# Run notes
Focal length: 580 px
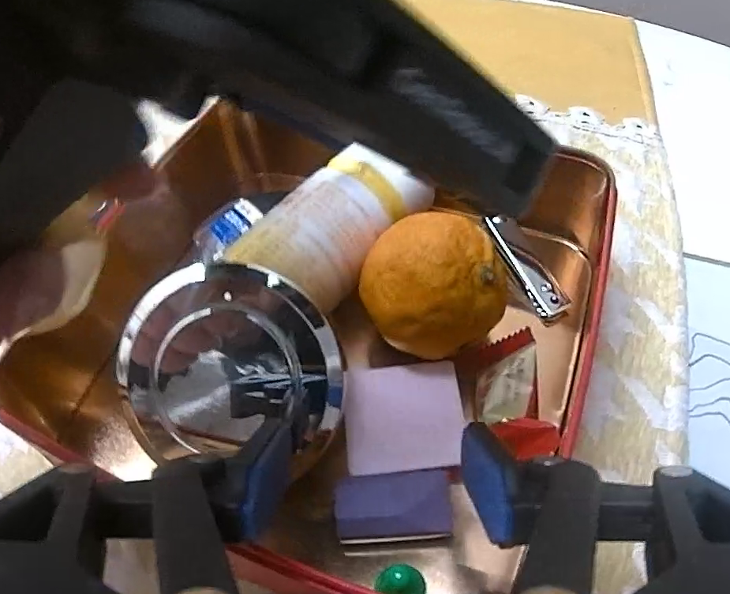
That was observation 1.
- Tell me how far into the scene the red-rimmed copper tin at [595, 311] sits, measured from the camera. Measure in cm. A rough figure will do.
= 17
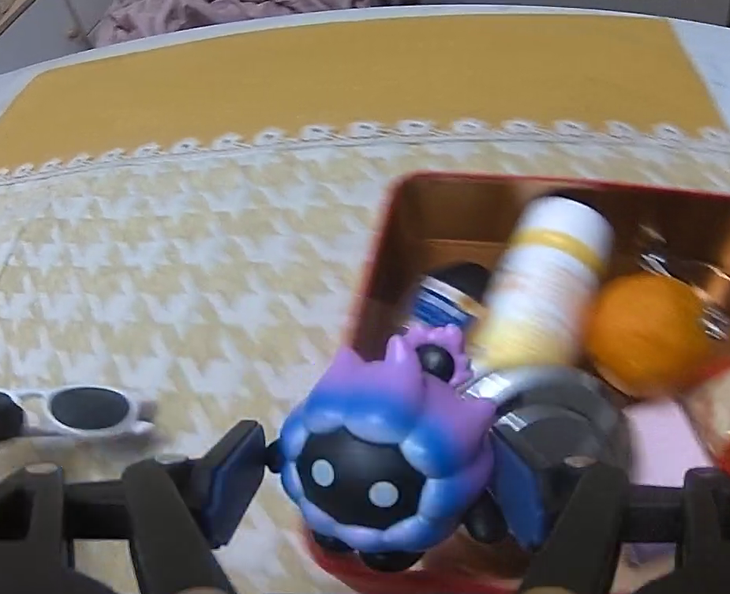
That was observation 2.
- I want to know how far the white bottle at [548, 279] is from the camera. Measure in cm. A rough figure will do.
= 24
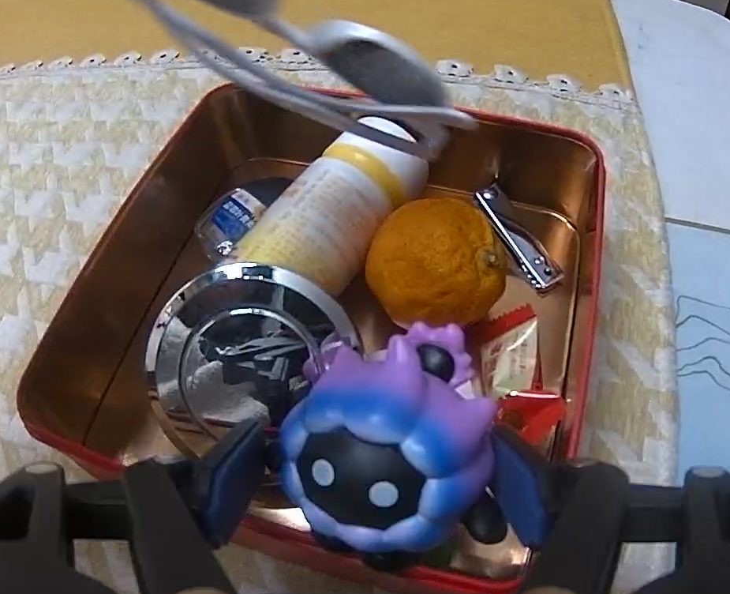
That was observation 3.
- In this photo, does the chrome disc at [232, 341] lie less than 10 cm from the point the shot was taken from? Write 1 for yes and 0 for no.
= 0
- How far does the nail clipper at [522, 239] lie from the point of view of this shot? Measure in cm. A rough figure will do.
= 27
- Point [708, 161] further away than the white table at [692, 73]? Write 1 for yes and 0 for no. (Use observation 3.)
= 0
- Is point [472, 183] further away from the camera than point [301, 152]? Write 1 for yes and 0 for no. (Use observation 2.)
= 0
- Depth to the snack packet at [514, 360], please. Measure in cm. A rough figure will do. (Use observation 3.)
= 21
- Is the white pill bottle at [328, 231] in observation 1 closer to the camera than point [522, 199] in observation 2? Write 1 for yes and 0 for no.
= 1
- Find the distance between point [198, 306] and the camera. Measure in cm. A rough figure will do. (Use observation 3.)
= 19
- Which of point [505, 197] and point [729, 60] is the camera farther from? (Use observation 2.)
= point [729, 60]
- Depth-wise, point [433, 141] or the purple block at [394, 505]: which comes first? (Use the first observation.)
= point [433, 141]
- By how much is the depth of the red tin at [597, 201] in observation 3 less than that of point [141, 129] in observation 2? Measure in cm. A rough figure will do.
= 25
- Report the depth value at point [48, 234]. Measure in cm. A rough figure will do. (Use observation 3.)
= 31
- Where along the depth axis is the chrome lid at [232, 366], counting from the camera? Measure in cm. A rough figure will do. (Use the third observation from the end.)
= 18
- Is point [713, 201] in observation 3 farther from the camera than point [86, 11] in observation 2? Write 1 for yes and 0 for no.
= 0
